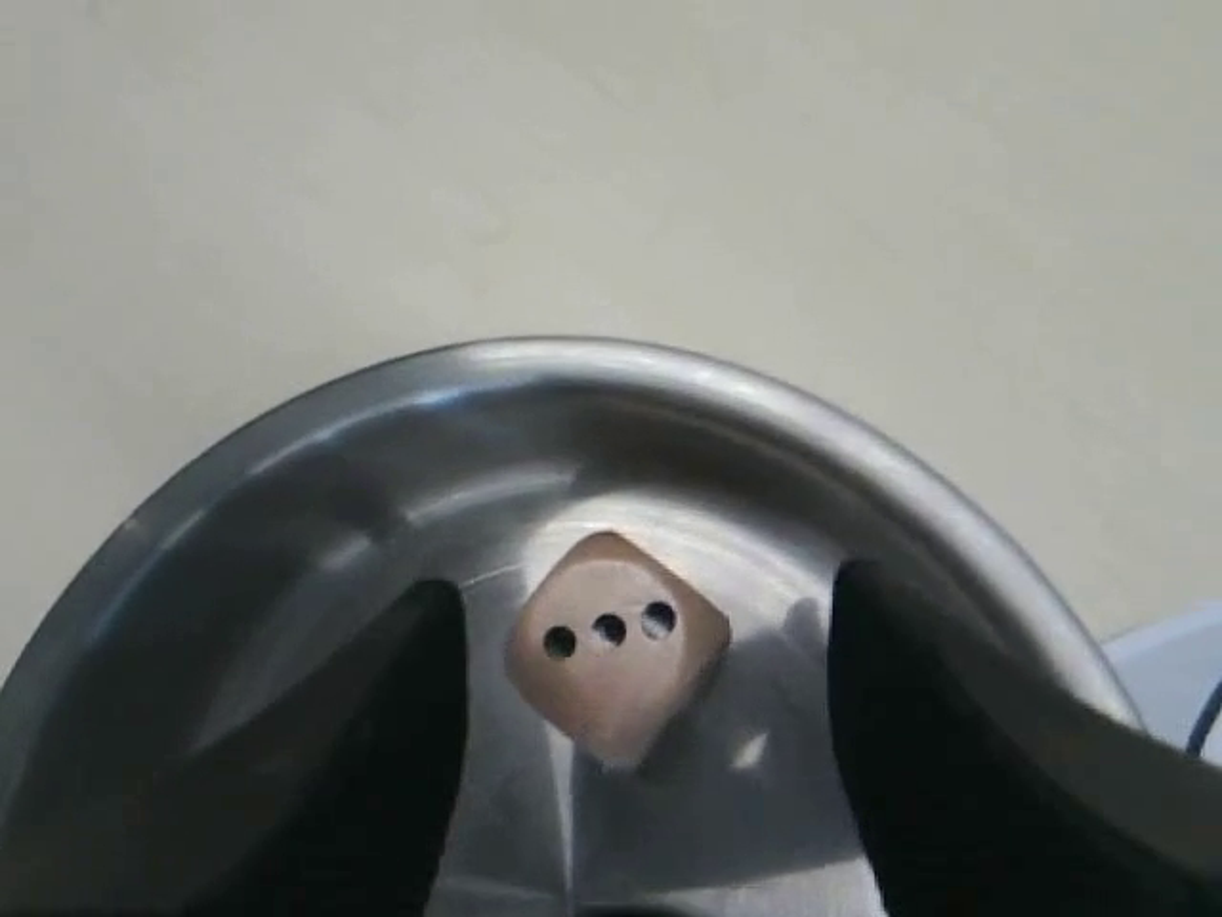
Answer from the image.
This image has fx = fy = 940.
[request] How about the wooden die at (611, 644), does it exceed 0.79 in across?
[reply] yes
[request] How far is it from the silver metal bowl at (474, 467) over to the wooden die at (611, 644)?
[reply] 1.7 in
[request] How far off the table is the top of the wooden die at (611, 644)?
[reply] 1.0 in
